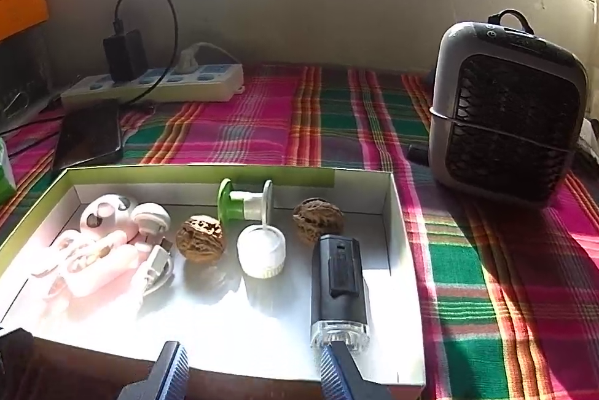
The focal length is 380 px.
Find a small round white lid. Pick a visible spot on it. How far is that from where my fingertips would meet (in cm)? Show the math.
Where the fingertips would meet: at (254, 360), depth ≈ 12.9 cm
Small round white lid: at (258, 244), depth ≈ 21.3 cm
Forward = object depth − fingertip depth = 21.3 − 12.9 = 8.4 cm
Right of the fingertips ≈ 0.3 cm
Down from the fingertips ≈ -4.3 cm
Distance = √(forward² + right² + down²) = √(8.4² + 0.3² + (-4.3)²) = 9.4 cm
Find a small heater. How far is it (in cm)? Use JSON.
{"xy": [511, 94], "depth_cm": 19.2}
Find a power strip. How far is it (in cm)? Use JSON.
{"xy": [214, 83], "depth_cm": 40.2}
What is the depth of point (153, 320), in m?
0.20
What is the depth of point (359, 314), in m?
0.17
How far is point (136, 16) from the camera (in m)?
0.48
